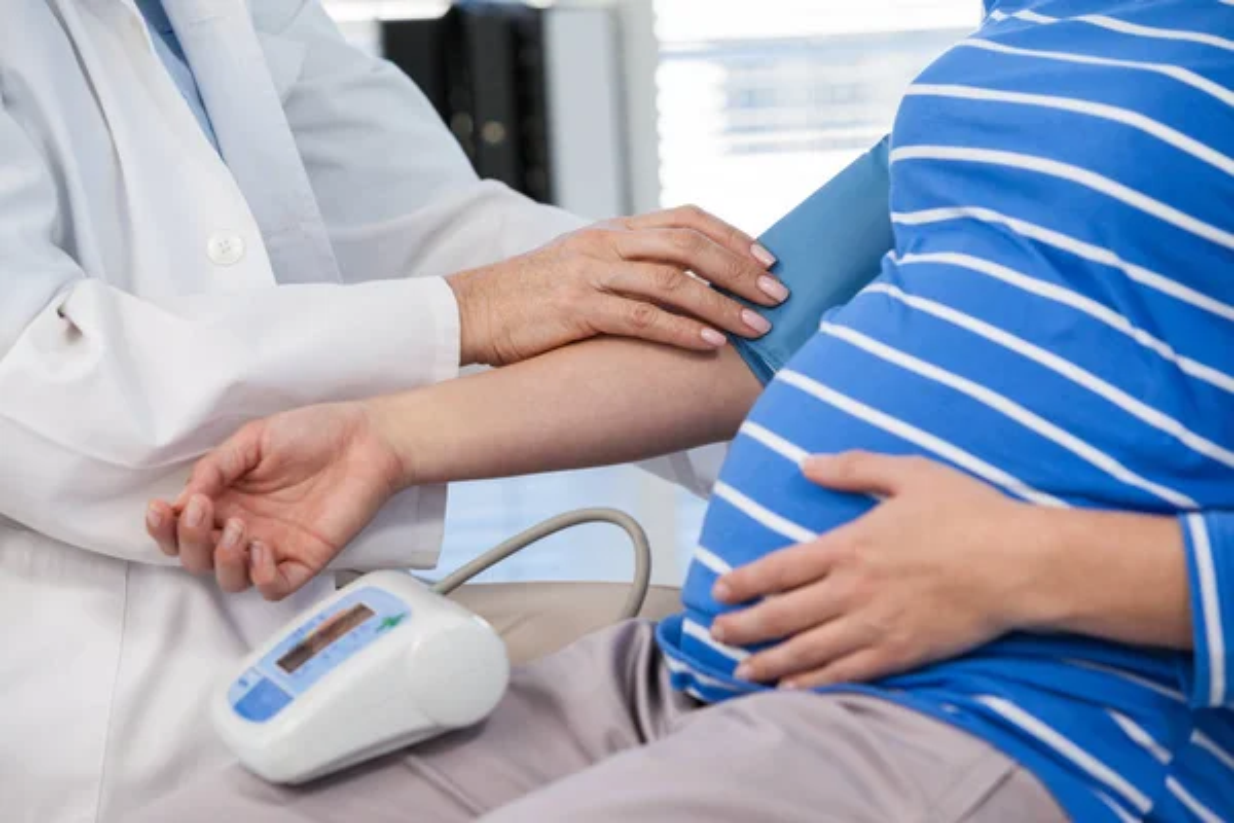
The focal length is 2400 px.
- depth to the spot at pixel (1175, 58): 1185 mm
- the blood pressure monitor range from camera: 1181 mm
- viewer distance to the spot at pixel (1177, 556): 1105 mm
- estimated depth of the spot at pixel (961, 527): 1122 mm
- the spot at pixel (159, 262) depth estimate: 1483 mm
